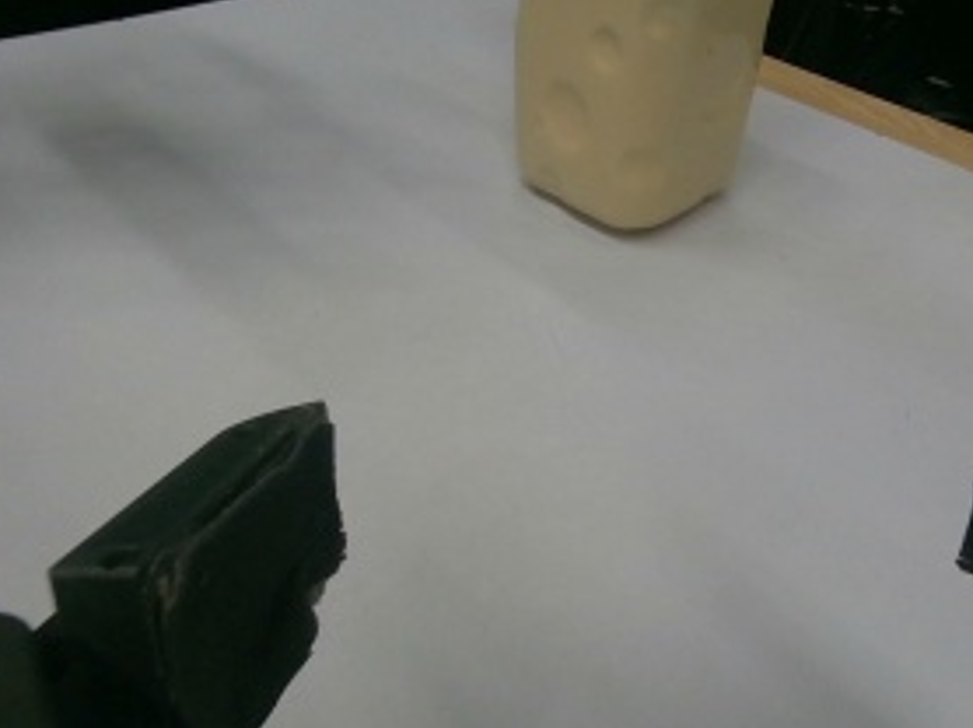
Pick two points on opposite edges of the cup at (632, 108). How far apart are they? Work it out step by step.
Physical span ~ 9.8 cm
Endpoints: (516, 108), (747, 108)
Span in pixels = 747 - 516 = 231 px
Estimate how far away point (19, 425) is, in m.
0.237
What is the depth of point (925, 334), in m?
0.297
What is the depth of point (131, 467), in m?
0.228
